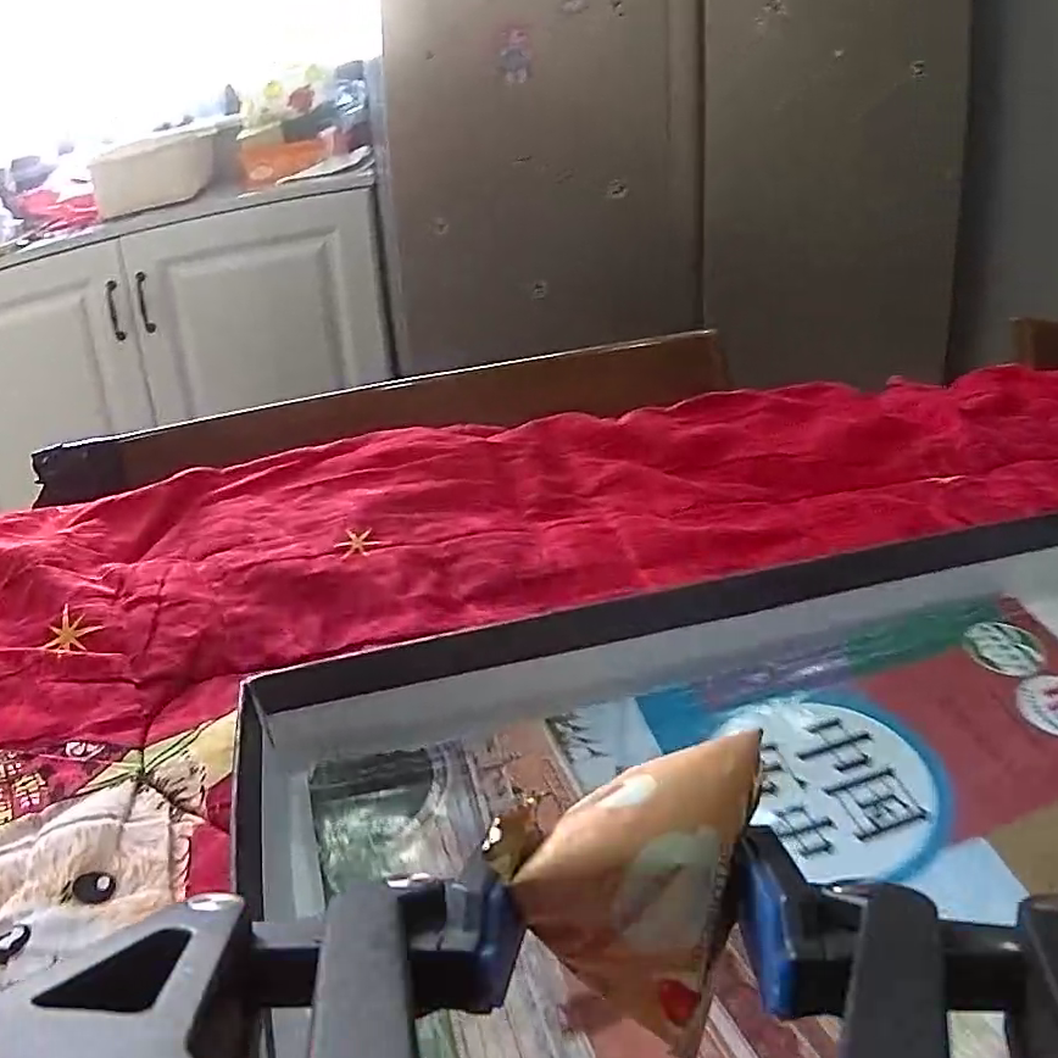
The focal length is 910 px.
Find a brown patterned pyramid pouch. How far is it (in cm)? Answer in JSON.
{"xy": [647, 873], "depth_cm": 13.0}
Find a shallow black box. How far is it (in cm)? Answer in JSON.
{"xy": [251, 774], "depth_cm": 23.3}
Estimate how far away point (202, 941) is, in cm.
8.3
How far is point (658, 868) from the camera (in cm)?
13.0
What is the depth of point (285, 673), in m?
0.26
